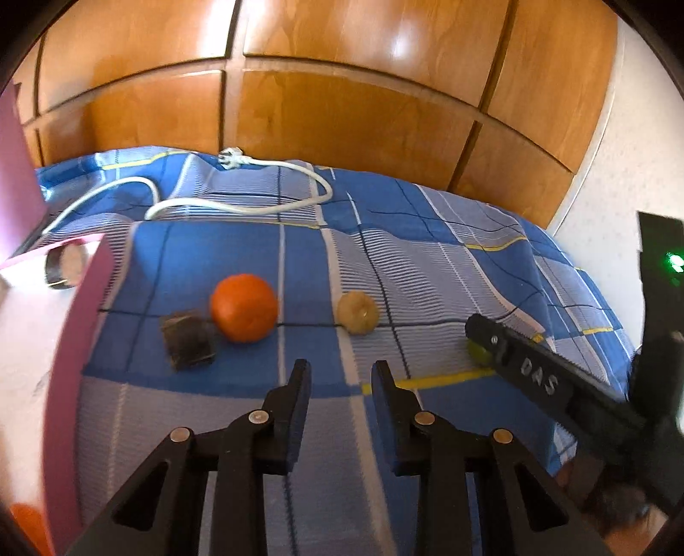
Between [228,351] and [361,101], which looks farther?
[361,101]

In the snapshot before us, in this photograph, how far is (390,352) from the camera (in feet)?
0.55

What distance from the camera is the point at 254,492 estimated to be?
47mm

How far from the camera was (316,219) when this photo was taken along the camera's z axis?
0.25 m

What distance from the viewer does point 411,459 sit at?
0.210 feet

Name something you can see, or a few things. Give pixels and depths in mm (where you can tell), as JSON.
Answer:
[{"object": "pink kettle", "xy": [16, 170]}, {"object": "yellowish fruit", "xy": [358, 312], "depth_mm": 161}, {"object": "white power cable", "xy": [243, 210]}, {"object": "green fruit", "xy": [477, 352]}, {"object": "pink tray", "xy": [81, 324]}, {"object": "dark round slice", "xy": [64, 265]}]

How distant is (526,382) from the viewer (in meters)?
0.08

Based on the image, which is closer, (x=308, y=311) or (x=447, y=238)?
(x=308, y=311)

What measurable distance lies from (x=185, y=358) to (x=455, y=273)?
23.9 cm

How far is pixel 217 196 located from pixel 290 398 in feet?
0.76

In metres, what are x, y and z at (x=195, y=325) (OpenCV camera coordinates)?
(-0.073, 0.014, 0.118)

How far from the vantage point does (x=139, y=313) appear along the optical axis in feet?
0.46

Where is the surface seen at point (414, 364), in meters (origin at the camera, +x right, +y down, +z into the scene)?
(0.048, 0.044, 0.163)

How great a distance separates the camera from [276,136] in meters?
0.31

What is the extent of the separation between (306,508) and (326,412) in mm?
53

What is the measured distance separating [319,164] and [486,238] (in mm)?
265

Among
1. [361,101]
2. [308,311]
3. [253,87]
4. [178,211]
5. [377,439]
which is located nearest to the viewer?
[377,439]

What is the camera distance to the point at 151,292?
0.15 metres
